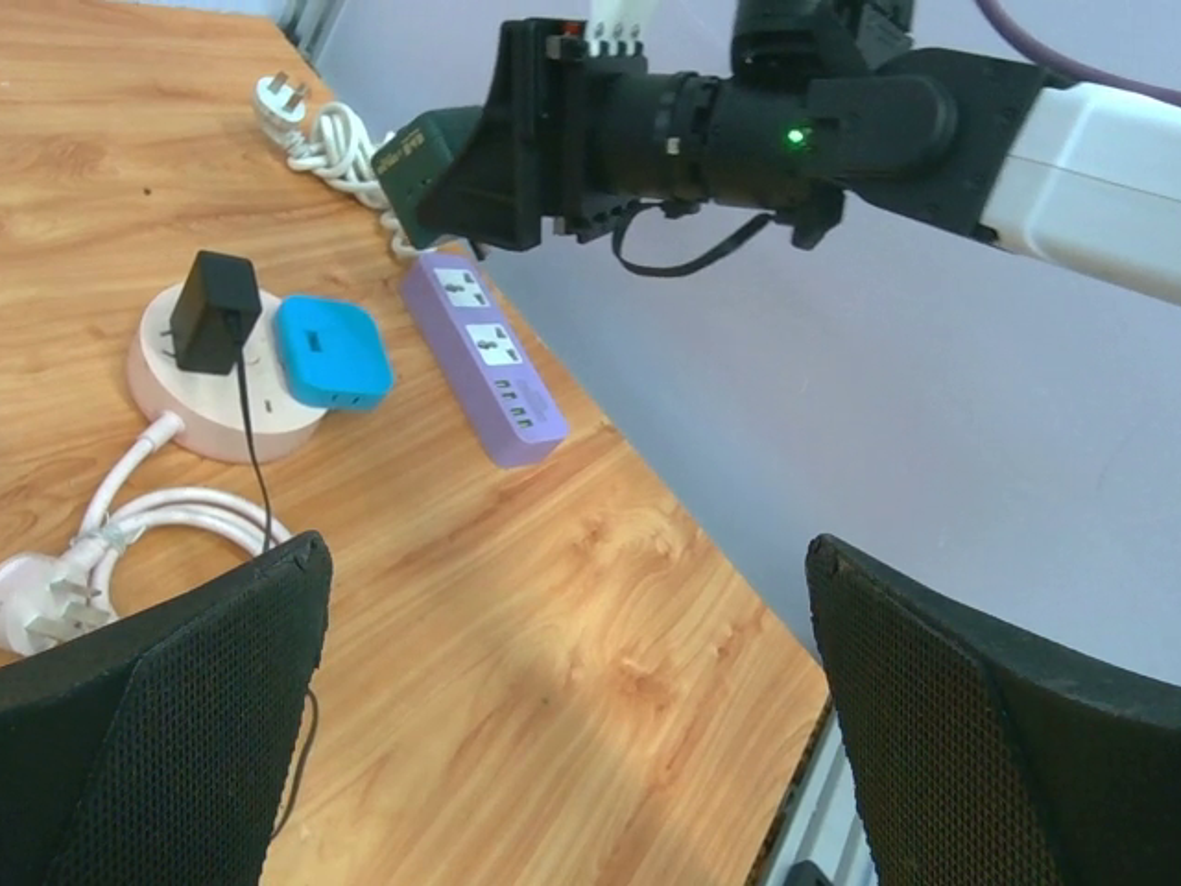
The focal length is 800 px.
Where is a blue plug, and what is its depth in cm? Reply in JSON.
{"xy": [323, 331], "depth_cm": 42.9}
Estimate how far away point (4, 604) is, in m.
0.28
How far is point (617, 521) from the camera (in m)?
0.56
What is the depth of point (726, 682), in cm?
53.0
